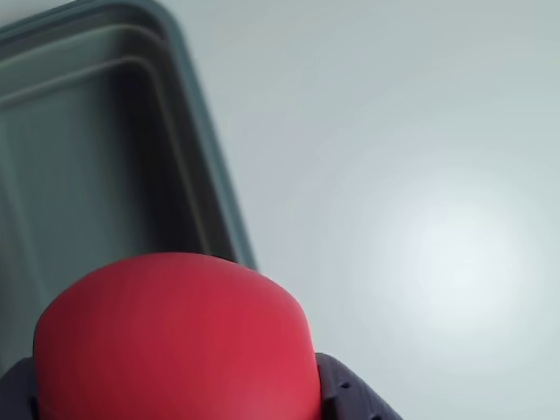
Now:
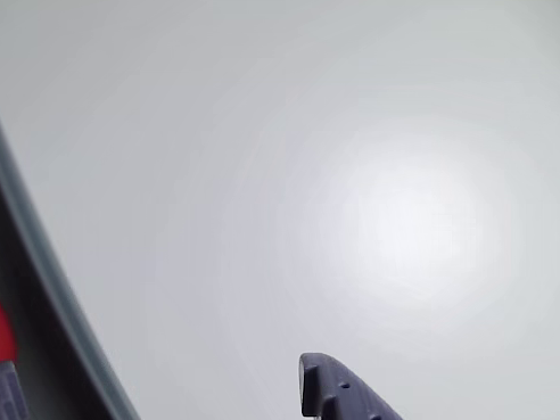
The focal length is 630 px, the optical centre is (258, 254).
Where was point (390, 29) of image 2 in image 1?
[538, 66]
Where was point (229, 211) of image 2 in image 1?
[372, 193]
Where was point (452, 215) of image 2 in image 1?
out of view
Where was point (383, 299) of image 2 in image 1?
[490, 308]
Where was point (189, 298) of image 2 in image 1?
[317, 267]
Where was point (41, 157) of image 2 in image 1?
hidden
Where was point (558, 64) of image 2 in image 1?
out of view
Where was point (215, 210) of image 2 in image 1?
[360, 188]
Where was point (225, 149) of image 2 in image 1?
[380, 135]
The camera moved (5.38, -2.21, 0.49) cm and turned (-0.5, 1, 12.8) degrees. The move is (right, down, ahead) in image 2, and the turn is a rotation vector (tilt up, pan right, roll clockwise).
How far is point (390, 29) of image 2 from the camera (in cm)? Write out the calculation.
Same point in image 1: (538, 66)
Lens distortion: too large to triangulate
Estimated depth ≈ 28.8 cm
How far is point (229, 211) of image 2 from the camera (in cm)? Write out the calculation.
Same point in image 1: (372, 193)
Lens distortion: small
With the camera's turn undone = (372, 193) rotated by (0.5, -1, -12.8) degrees = (344, 165)
Disparity in x = 344 − 229 = 115 px
Pixels from centre = 344 − 258 = 86 px
Depth = (focal length × move right − pixels from centre × move ahead) ÷ disparity = (630 × 5.38 − 86 × 0.49) ÷ 115 = (3389.4 − 42.14) ÷ 115 = 3347.26 ÷ 115 = 29.1 cm
